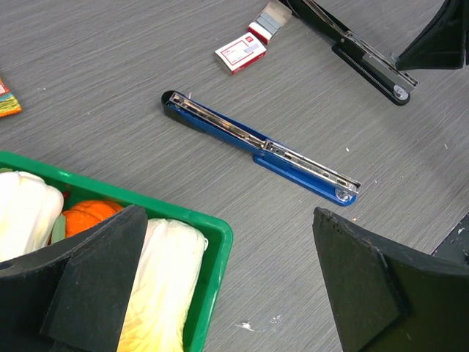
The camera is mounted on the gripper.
[request] Closer to the TCP: the small red-and-white box at x=245, y=50 or the green tray at x=82, y=187?
[reply] the green tray
